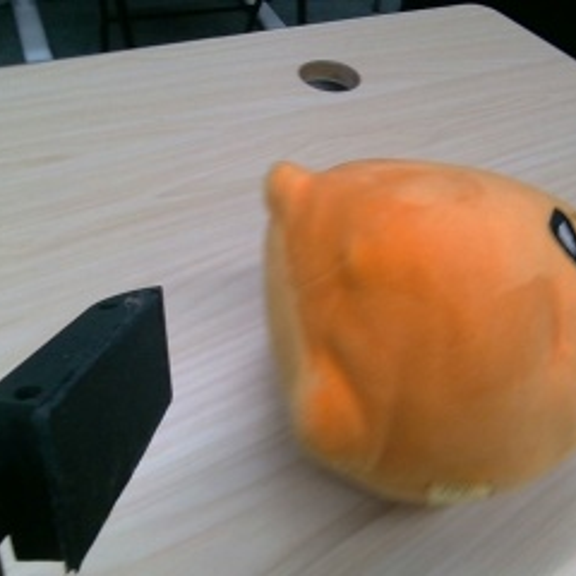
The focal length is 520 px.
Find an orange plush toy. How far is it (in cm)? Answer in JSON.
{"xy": [442, 272], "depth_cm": 14.6}
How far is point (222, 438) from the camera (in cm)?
21.2
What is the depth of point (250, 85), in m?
0.39
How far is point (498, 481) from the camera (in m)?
0.15
